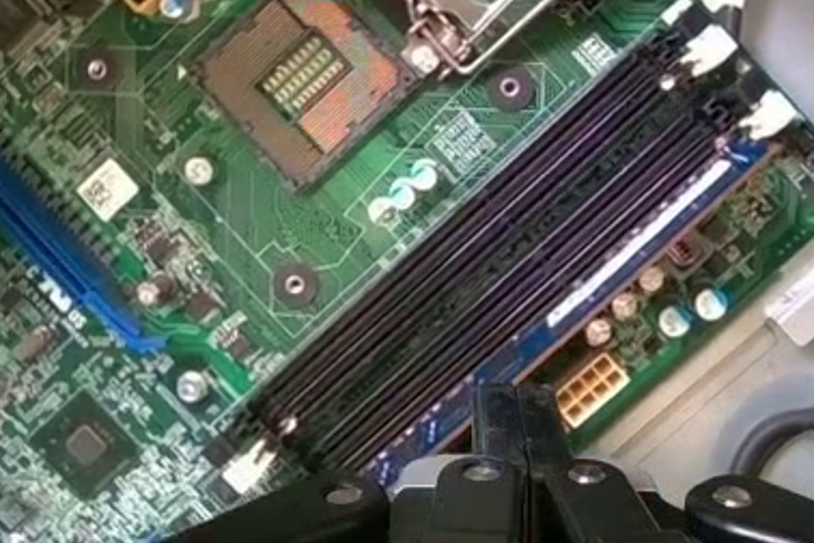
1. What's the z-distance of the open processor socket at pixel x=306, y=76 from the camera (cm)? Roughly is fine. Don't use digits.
Twenty-two centimetres.
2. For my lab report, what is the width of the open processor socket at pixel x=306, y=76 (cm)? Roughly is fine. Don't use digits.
Four centimetres.
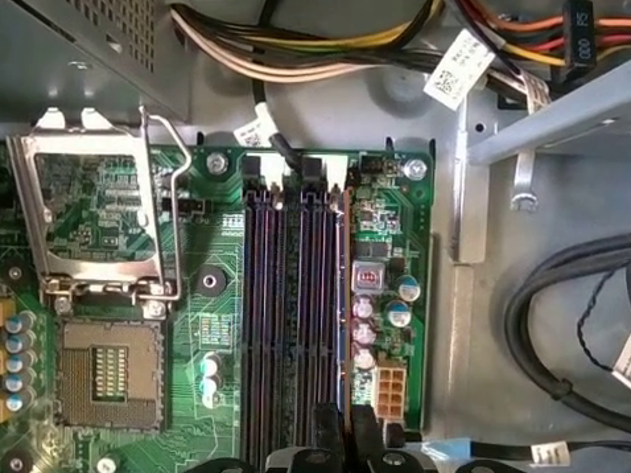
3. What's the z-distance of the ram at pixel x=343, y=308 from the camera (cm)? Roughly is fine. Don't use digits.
Nineteen centimetres.
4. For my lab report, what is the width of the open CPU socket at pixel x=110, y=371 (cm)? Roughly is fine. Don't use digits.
Four centimetres.
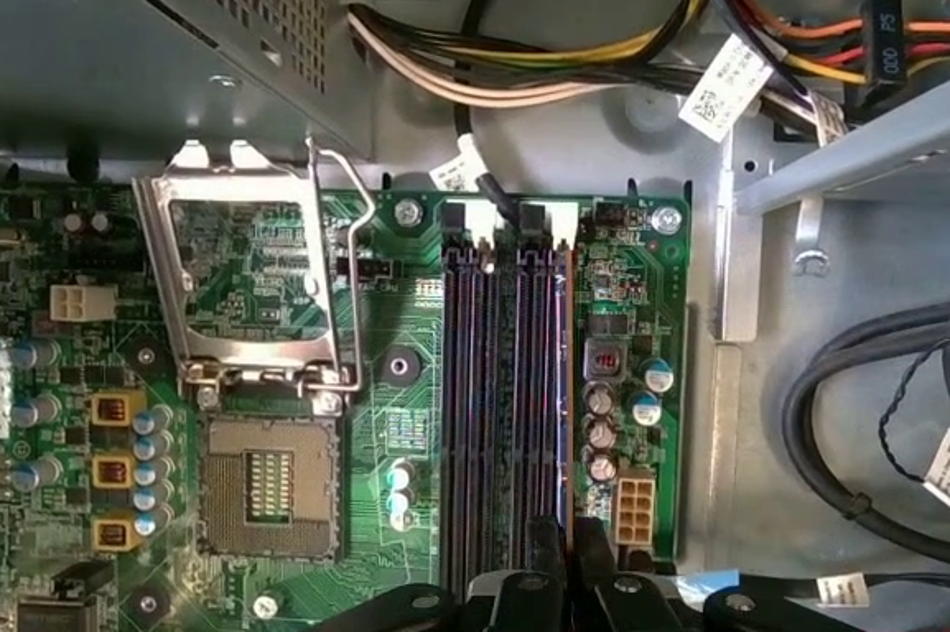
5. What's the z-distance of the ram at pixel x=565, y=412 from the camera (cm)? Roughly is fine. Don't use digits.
Seventeen centimetres.
